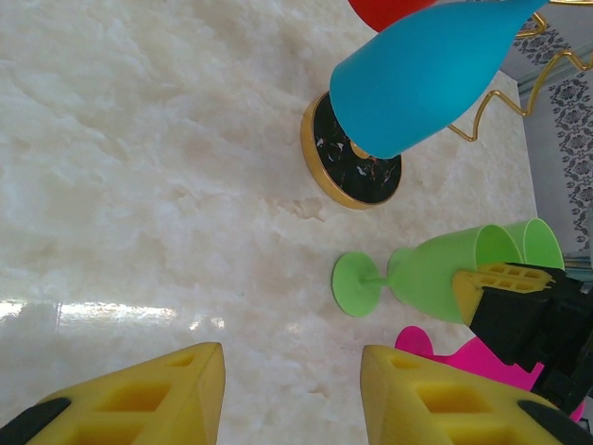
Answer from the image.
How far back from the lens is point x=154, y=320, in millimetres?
300 mm

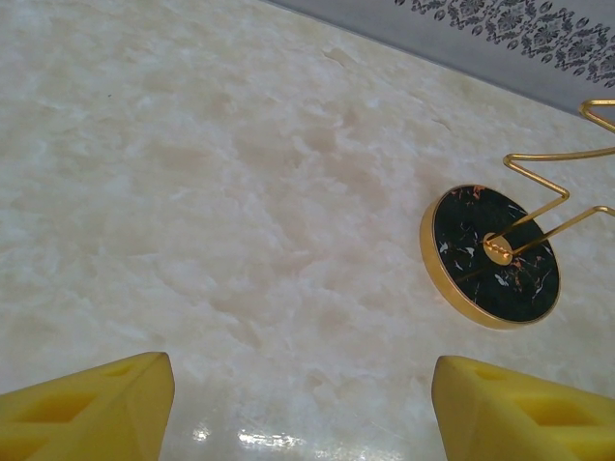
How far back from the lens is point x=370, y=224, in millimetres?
377 mm

